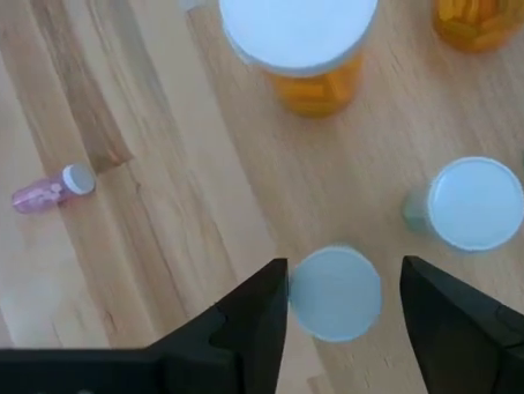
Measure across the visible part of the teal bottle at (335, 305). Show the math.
True span ≈ 2.6 cm
Edges: (335, 245), (335, 341)
Span in pixels = 341 - 245 = 96 px
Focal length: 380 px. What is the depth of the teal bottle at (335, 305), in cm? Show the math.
Distance = focal length * true span / span in pixels = 380 * 2.6 / 96 = 10.3 cm
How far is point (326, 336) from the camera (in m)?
0.101
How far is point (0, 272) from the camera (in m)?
0.339
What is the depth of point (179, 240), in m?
0.323
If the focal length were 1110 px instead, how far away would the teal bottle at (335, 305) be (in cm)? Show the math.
Distance = focal length * true span / span in pixels = 1110 * 2.6 / 96 = 30.1 cm
